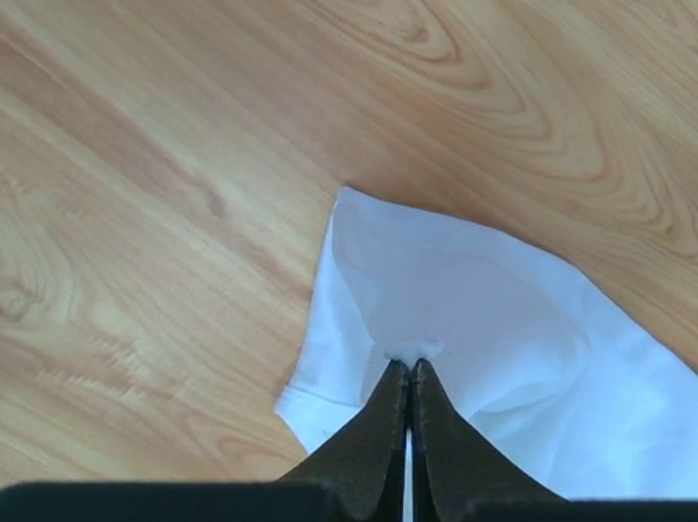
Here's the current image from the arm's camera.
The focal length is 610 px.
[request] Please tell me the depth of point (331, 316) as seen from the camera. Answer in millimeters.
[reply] 283
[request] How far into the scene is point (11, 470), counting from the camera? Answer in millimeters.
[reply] 296
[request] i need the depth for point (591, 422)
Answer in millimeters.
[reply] 293
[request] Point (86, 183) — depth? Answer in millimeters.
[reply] 274
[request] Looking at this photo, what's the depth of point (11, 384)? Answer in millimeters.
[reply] 289
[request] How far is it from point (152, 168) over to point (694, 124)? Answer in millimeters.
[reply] 244
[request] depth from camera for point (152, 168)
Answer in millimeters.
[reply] 273
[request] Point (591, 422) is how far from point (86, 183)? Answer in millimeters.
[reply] 262
